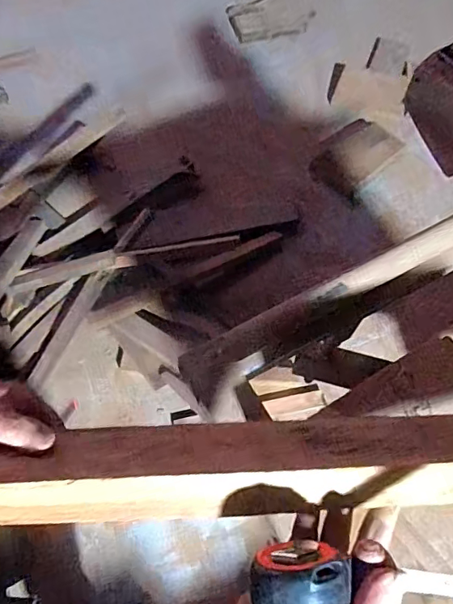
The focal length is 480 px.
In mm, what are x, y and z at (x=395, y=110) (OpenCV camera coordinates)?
(623, -702, 1817)

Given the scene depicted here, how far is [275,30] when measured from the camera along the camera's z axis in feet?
7.28

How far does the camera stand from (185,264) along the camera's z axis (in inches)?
55.73

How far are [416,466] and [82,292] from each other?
1196mm

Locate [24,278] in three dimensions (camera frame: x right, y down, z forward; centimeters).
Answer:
(-56.4, -6.5, 134.3)

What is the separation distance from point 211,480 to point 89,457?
92mm

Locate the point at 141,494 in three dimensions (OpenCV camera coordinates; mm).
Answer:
(-59, 134, 329)

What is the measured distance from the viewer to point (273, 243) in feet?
5.18

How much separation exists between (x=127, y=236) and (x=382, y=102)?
111.5 centimetres

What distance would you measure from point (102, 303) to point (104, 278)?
0.237 feet

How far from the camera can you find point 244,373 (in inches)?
22.64

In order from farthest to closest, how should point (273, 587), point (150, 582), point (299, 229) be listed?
point (299, 229)
point (150, 582)
point (273, 587)

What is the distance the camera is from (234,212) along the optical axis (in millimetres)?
1683

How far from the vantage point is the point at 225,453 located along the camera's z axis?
351mm

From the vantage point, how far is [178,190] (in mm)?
1615

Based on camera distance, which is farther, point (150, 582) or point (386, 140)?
point (386, 140)

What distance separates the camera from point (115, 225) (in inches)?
60.56

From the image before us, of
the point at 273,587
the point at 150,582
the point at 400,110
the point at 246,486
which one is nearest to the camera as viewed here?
the point at 273,587

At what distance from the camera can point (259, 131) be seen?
1.76 meters

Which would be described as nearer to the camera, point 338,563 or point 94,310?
point 338,563

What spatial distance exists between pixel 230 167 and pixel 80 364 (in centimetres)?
87.8

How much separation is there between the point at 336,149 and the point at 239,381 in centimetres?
144.5
